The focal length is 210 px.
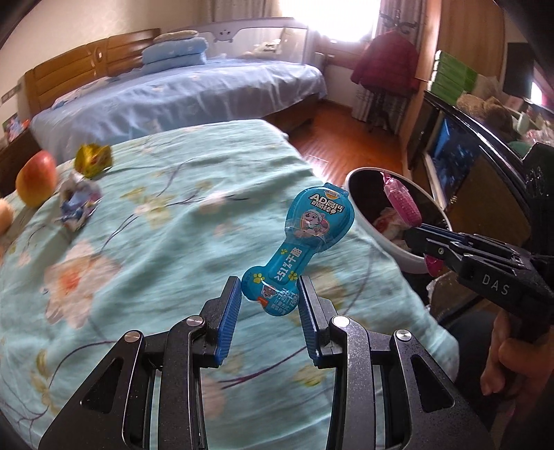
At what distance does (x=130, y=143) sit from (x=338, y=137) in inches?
62.00

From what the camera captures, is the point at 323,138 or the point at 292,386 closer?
the point at 292,386

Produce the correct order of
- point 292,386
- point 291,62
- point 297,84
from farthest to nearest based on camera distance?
point 291,62, point 297,84, point 292,386

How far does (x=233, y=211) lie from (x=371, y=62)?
218.0 cm

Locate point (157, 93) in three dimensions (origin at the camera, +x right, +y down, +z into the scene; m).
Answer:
(-0.300, -0.366, 0.445)

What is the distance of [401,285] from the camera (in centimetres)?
16.4

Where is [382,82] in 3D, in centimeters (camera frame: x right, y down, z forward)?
(107.1, -134.3, 141.8)

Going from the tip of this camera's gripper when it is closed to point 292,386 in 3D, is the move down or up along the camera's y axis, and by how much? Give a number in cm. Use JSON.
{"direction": "down", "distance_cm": 6.7}

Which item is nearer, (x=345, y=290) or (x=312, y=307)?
(x=312, y=307)

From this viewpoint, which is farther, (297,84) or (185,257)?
(297,84)

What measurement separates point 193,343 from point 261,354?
72mm

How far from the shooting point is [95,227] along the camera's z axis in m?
0.184

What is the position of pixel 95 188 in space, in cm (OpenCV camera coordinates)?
(-21.0, -4.7, 19.6)

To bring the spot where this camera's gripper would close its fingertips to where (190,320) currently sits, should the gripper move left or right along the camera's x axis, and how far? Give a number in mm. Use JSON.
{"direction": "left", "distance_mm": 31}

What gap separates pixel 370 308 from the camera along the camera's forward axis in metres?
0.143

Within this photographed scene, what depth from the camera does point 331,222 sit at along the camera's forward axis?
0.132 m

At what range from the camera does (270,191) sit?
22.7 centimetres

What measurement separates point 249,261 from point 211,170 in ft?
0.464

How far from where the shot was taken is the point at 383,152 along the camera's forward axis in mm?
1474

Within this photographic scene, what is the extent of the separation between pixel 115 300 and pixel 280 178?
21.0cm

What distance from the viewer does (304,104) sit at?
4.272 ft

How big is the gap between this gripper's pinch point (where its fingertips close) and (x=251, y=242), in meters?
0.061

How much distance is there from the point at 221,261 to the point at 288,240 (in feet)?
0.219

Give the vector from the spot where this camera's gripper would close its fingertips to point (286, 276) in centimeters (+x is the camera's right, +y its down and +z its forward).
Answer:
(1.1, -0.7, -1.2)

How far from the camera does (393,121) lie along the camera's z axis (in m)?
1.803

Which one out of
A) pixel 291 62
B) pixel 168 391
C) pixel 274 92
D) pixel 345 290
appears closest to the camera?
pixel 168 391

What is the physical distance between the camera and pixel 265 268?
0.403ft
